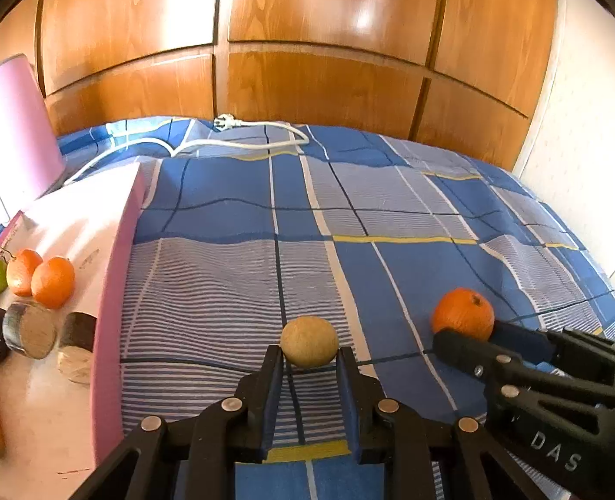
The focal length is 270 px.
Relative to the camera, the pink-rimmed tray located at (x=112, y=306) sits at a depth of 11.7 centimetres.
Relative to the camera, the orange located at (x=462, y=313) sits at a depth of 12.5 centimetres.
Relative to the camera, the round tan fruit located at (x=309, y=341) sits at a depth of 10.5 centimetres.
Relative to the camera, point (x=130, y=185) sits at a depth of 19.1 centimetres.
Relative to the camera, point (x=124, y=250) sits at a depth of 15.6 centimetres.
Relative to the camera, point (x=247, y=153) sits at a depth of 31.1 centimetres.
